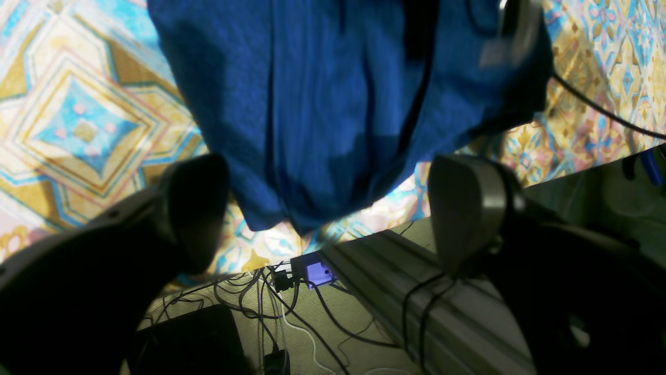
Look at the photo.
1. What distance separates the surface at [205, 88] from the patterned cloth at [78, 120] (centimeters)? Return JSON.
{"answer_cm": 5.7}
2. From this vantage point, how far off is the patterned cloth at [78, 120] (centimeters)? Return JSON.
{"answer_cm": 12.5}
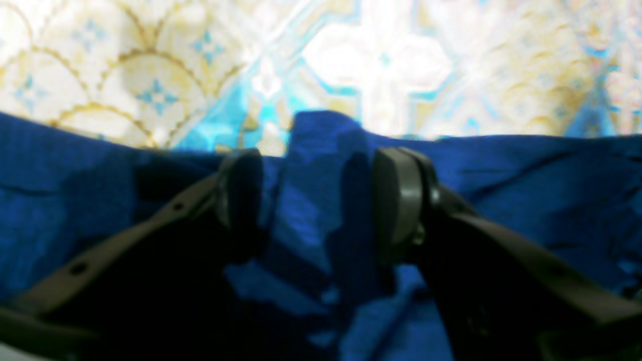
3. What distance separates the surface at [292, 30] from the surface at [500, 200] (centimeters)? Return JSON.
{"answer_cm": 14.1}
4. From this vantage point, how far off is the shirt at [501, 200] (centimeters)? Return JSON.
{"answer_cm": 15.3}
